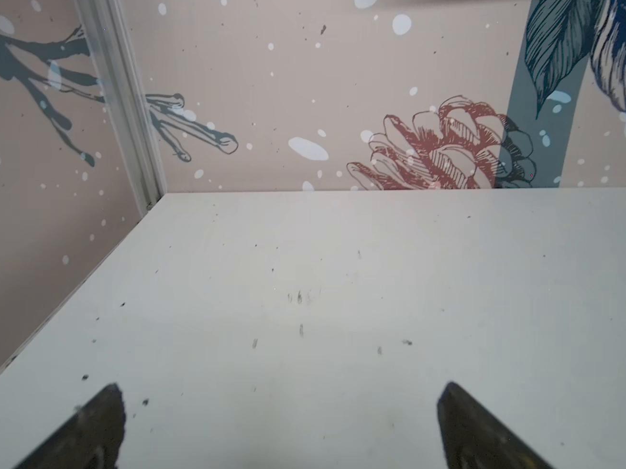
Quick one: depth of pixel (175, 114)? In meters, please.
~0.480 meters
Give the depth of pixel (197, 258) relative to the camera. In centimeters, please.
~36.1 centimeters
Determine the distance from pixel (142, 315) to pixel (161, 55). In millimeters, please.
~357 millimeters
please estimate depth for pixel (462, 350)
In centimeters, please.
~26.5 centimeters
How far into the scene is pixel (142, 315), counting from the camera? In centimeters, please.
~29.2 centimeters
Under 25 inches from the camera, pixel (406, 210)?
Yep
